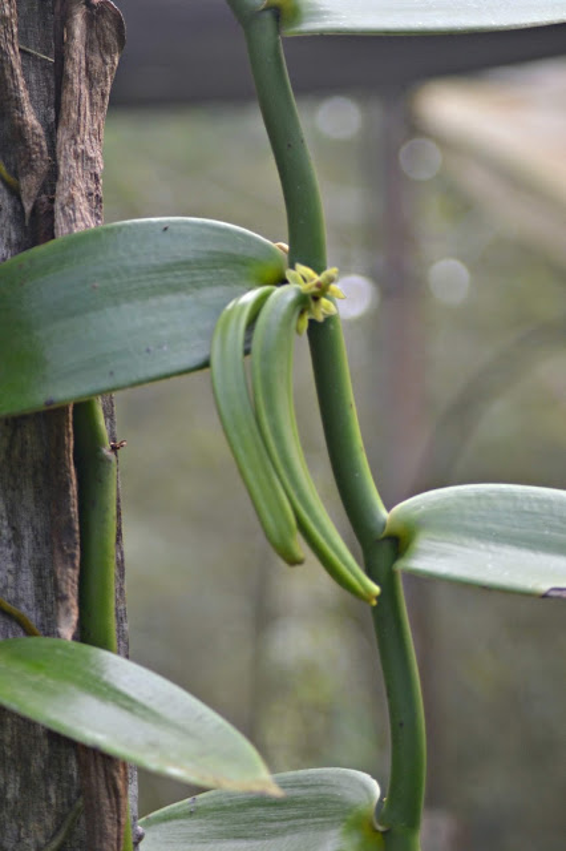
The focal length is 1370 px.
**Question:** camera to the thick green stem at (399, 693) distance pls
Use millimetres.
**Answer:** Approx. 578 mm.

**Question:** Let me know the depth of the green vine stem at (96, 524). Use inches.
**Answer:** Approx. 22.2 in.

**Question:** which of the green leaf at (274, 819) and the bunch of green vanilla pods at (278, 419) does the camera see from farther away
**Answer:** The green leaf.

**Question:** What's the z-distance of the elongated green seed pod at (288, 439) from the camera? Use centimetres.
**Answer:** Approx. 49.1 cm.

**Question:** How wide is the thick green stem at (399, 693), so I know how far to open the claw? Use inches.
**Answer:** Approx. 0.5 in.

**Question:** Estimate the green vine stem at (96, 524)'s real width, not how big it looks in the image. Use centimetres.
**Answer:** Approx. 1.4 cm.

